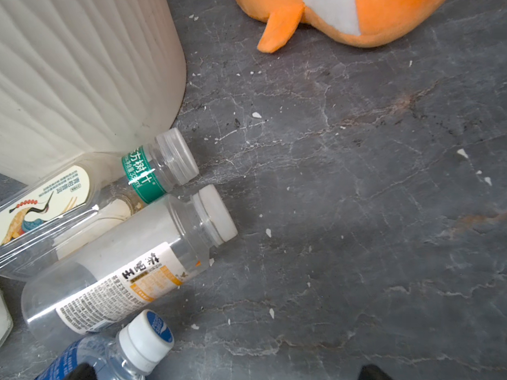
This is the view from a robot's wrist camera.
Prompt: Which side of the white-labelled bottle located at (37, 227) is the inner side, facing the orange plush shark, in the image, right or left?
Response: Right

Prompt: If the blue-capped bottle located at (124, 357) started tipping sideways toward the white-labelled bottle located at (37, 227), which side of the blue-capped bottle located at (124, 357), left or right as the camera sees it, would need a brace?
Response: Left

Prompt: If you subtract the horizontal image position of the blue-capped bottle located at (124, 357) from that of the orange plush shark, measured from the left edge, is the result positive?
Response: Yes

